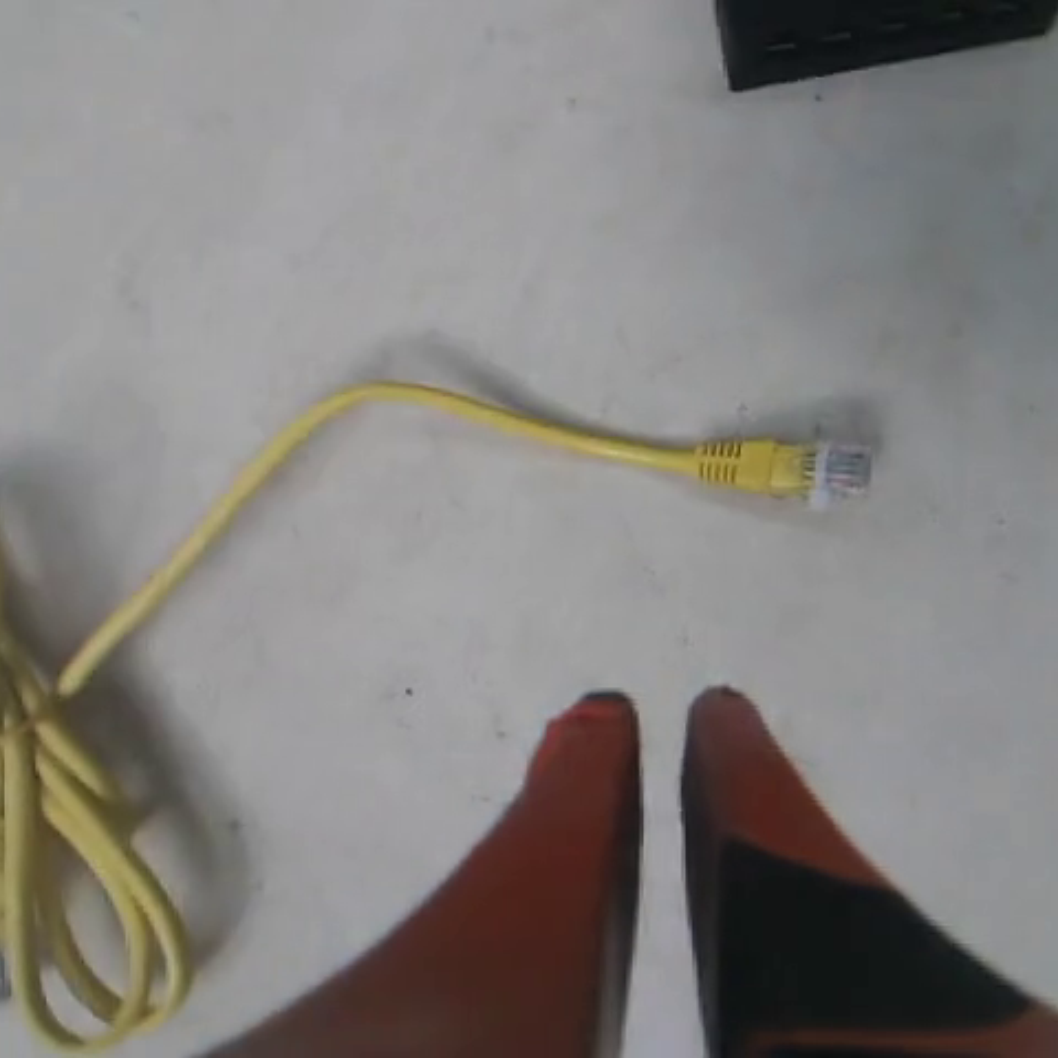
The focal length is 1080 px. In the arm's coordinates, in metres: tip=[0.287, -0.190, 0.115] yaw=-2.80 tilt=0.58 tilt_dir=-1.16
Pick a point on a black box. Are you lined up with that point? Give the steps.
Black box: pixel (776, 42)
Where the gripper would land: (683, 744)
Gap right in the image ≈ 0.023 m
Gap up in the image ≈ 0.165 m
Image right, in the arm's axes = (cos(yaw), sin(yaw)) = (cos(-2.80), sin(-2.80)) = (-0.942, -0.335)
Image up, in the arm's axes = (-sin(yaw), cos(yaw)) = (0.335, -0.942)
Move = gap right × image right + gap up × image up = 0.023 × (-0.942, -0.335) + 0.165 × (0.335, -0.942) = (0.034, -0.163) m
Goal = tip + move = (0.287, -0.190) + (0.034, -0.163) = (0.321, -0.353) m
Length of the move = √(0.034² + (-0.163)²) = 0.167 m
Lined up (within 0.02 m)? 0.167 ≥ 0.02, so no
